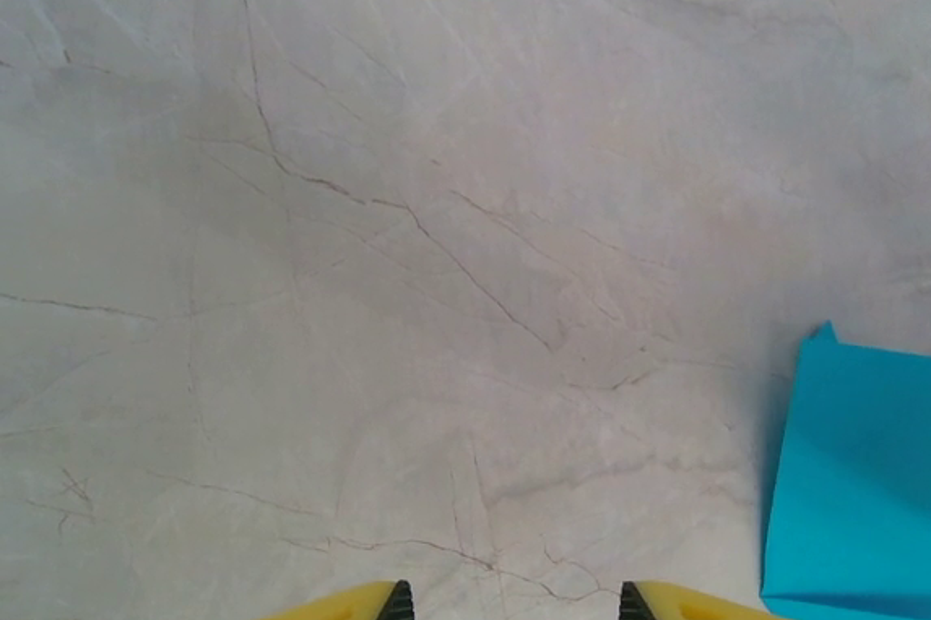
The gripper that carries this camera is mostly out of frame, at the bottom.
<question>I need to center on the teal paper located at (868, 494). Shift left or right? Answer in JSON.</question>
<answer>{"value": "right"}</answer>
